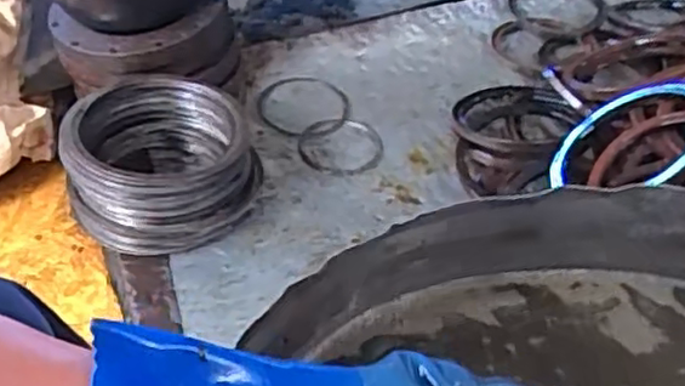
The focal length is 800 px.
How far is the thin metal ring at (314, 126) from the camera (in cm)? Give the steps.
Edges: (256, 107), (351, 107)
True size ≈ 14.7 cm
Size in pixels = 351 − 256 = 95 px
Distance from the camera = focal length × true size ÷ size in pixels = 800 × 14.7 ÷ 95 = 123.8 cm
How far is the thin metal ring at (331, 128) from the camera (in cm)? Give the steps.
Edges: (296, 146), (383, 146)
True size ≈ 12.8 cm
Size in pixels = 383 − 296 = 87 px
Distance from the camera = focal length × true size ÷ size in pixels = 800 × 12.8 ÷ 87 = 117.7 cm
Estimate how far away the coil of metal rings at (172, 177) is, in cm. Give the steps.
Edges: (62, 166), (262, 166)
True size ≈ 25.5 cm
Size in pixels = 262 − 62 = 200 px
Distance from the camera = focal length × true size ÷ size in pixels = 800 × 25.5 ÷ 200 = 102.0 cm
